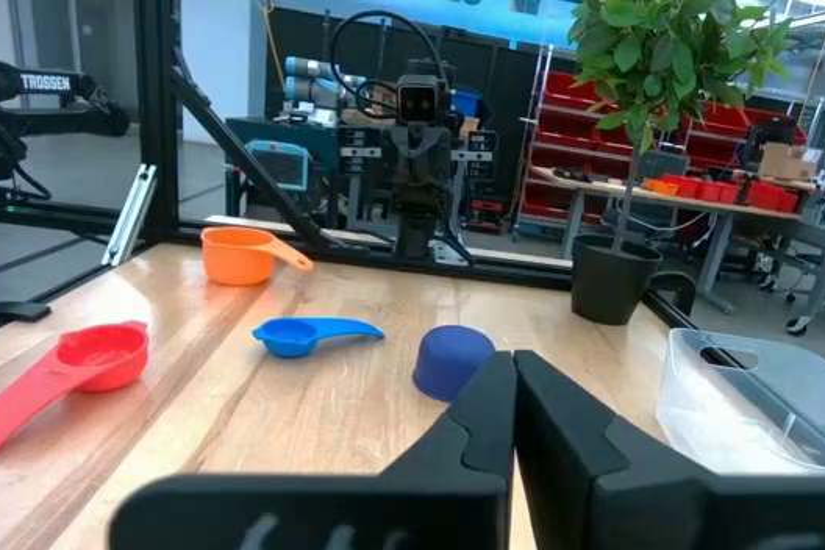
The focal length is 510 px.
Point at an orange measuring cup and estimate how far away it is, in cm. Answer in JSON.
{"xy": [241, 249], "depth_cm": 57.3}
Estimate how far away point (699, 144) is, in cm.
416.3
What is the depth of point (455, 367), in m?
0.421
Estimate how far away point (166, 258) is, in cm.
63.3
